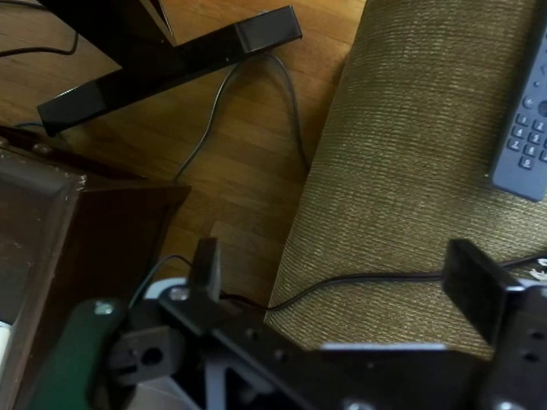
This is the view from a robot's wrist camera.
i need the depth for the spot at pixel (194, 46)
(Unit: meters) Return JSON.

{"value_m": 0.925}

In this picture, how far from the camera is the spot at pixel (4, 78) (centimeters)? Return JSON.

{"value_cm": 102.4}

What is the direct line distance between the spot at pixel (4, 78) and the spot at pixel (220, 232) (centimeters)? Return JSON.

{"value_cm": 67.2}

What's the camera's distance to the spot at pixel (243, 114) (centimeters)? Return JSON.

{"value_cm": 107.0}

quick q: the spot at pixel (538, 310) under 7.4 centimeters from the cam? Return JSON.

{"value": false}

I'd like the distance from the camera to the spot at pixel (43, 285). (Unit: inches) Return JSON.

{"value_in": 14.8}

